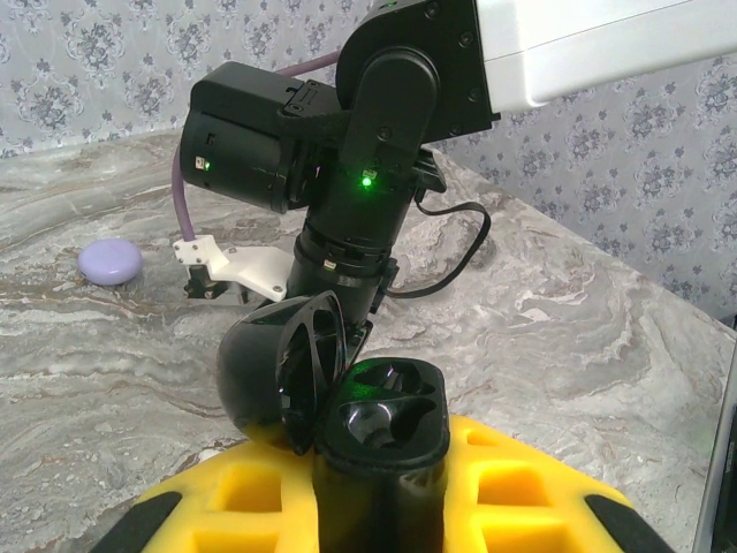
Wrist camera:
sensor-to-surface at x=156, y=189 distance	0.50m
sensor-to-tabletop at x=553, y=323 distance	0.50m
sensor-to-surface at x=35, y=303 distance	0.36m
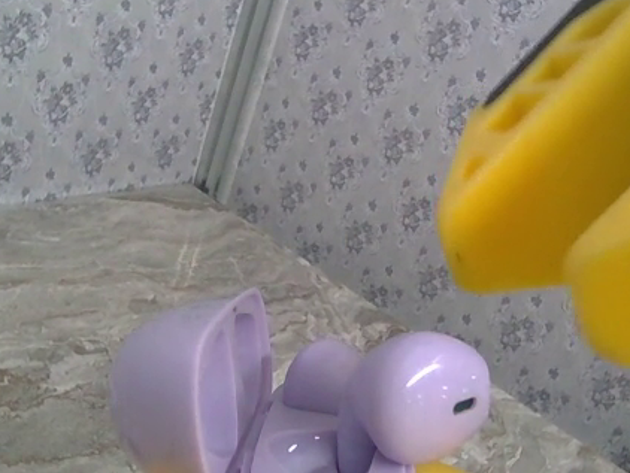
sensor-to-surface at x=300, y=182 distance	0.82m
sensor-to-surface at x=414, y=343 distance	0.07m
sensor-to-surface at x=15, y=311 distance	0.46m
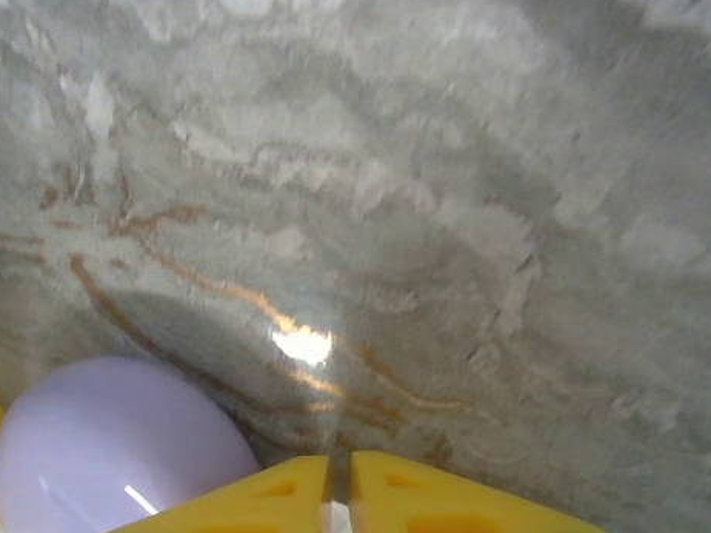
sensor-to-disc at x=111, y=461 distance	0.09m
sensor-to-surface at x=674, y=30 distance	0.06m
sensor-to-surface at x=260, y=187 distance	0.08m
